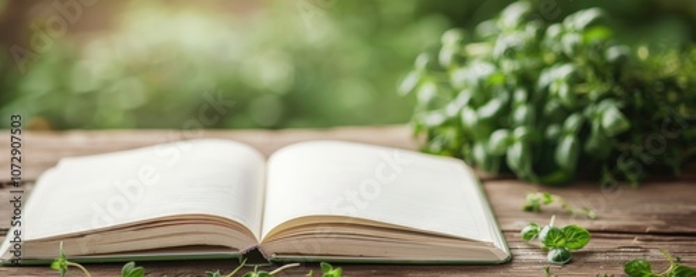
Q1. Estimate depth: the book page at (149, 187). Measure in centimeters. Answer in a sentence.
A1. Its depth is about 81.7 cm.

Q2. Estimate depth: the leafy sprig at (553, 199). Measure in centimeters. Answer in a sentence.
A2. Its depth is about 88.4 cm.

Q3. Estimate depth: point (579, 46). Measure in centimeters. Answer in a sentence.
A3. Its depth is about 91.2 cm.

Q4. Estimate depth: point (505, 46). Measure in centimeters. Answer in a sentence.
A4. Its depth is about 92.5 cm.

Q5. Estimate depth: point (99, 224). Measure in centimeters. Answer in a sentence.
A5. Its depth is about 77.6 cm.

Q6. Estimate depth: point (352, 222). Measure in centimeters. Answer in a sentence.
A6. Its depth is about 77.5 cm.

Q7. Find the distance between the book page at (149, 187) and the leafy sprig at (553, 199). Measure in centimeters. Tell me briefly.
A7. About 25.9 cm, straight-line.

